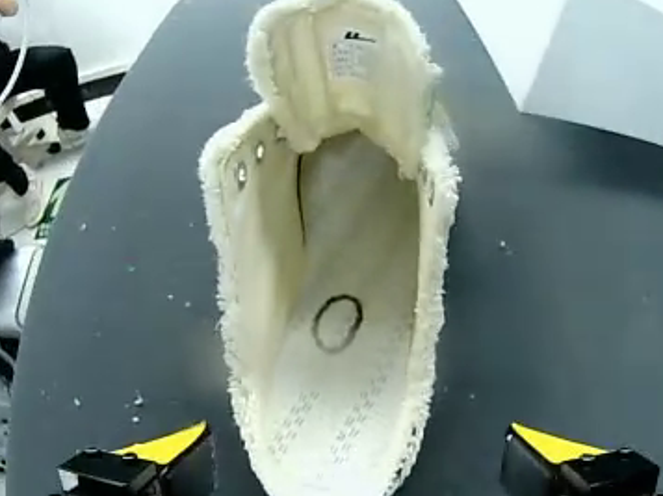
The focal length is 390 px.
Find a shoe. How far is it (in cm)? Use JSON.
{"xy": [331, 283], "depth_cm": 20.1}
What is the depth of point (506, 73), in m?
0.303
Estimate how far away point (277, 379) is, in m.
0.177
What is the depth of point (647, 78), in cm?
23.1
